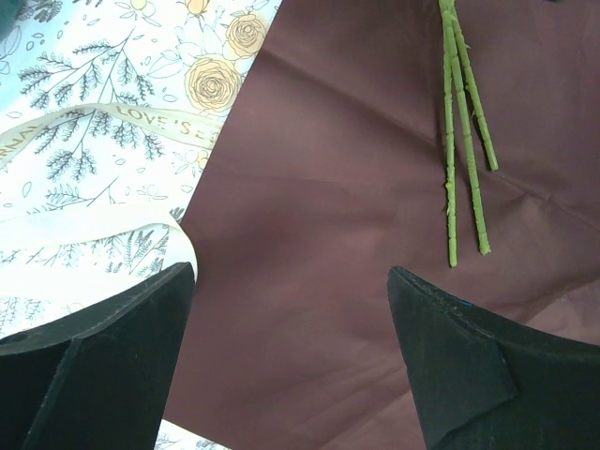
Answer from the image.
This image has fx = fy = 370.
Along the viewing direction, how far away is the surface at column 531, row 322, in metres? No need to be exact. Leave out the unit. 0.29
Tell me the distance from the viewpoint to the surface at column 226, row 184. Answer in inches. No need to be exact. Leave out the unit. 10
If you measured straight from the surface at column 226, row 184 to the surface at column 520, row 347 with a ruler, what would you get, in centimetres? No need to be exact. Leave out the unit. 22
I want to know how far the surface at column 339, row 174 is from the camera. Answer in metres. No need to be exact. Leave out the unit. 0.26
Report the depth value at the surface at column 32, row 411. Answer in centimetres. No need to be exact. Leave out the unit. 6
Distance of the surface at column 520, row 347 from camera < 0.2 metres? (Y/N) Y
